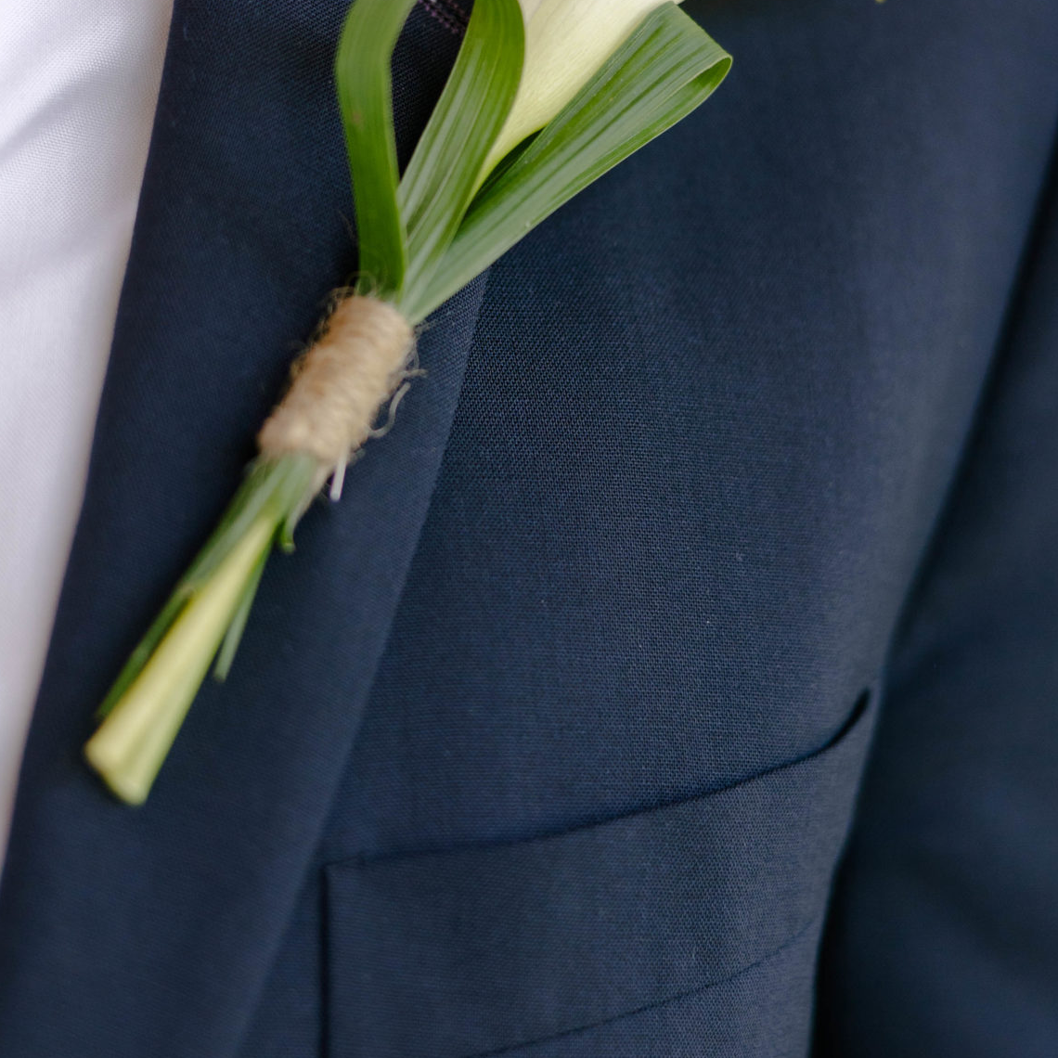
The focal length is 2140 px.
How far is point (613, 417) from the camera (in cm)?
40.5
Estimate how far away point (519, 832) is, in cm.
38.4
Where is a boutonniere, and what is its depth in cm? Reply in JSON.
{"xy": [543, 105], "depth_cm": 37.5}
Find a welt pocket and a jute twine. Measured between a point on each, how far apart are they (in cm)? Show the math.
Welt pocket: at (576, 918), depth ≈ 38.5 cm
Jute twine: at (341, 383), depth ≈ 35.1 cm
Gap in the image plane ≈ 10.6 cm
Depth gap = 38.5 - 35.1 = 3.4 cm
Straight-line distance = sqrt(gap in the image plane^2 + depth gap^2) = sqrt(10.6^2 + 3.4^2) = 11.1 cm
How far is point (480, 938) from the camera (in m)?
0.378
